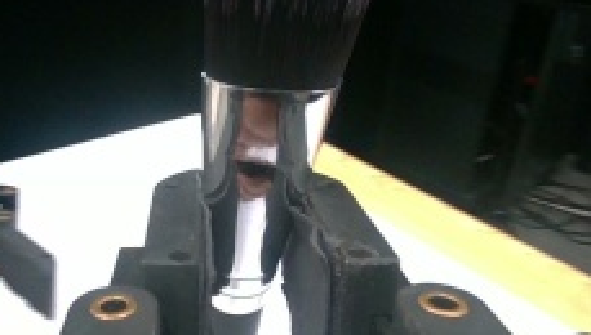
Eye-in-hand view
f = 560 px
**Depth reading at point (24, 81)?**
~1.01 m.

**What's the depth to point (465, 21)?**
~1.51 m.

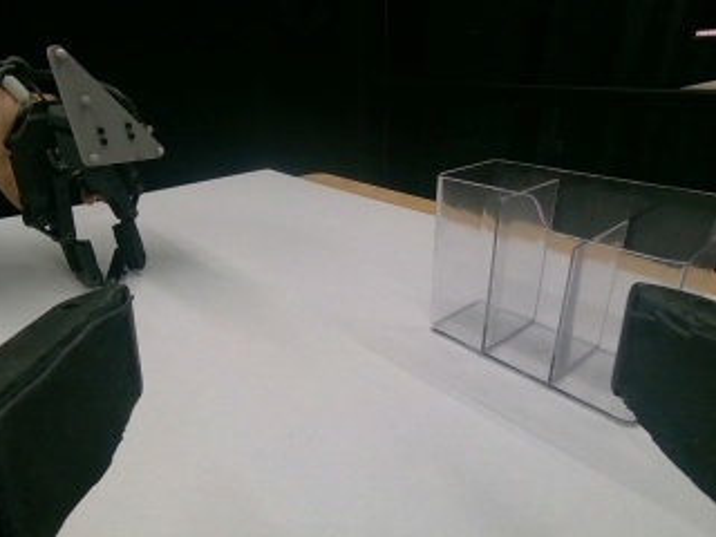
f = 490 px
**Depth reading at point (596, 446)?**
~0.23 m.

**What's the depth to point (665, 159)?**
~1.82 m.

